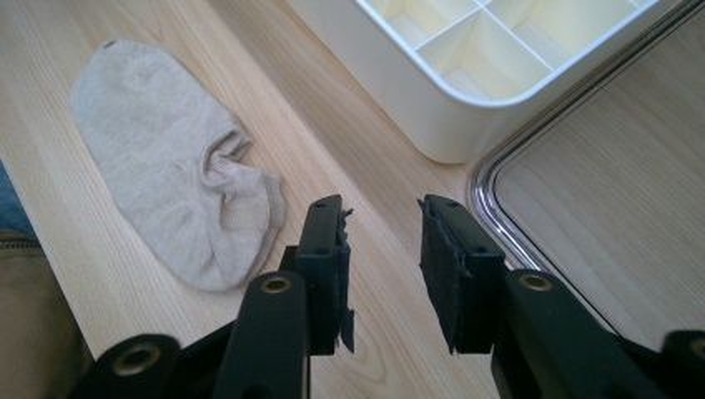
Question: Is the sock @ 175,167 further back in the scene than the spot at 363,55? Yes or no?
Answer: Yes.

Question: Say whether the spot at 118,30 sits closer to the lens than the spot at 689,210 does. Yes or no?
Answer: No.

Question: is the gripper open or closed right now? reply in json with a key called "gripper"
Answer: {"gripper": "open"}

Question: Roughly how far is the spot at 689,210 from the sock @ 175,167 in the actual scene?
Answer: 30.4 centimeters

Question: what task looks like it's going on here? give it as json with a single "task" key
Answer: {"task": "putting a sock into a divided storage box"}

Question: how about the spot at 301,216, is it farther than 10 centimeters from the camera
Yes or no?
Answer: Yes.

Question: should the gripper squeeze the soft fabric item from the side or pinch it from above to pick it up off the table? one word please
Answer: above

